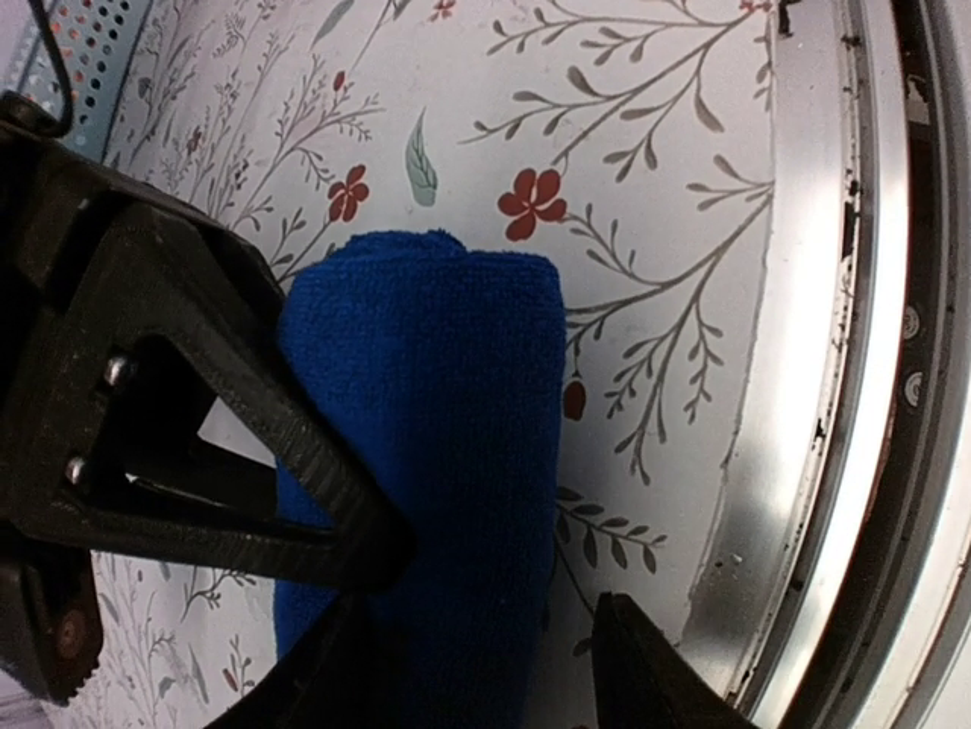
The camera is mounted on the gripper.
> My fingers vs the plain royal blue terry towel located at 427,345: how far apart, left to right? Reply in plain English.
Roughly 0.9 centimetres to the left.
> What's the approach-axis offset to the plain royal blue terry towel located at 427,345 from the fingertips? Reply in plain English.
0.9 centimetres.
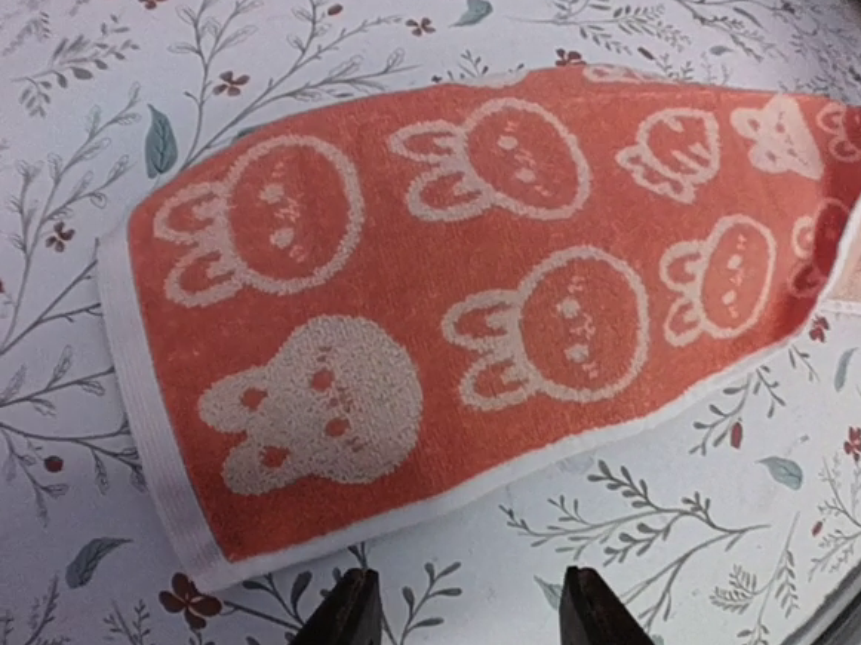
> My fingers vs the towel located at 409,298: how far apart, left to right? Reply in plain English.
Roughly 1.9 centimetres to the left.
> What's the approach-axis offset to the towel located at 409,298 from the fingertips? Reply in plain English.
7.8 centimetres.
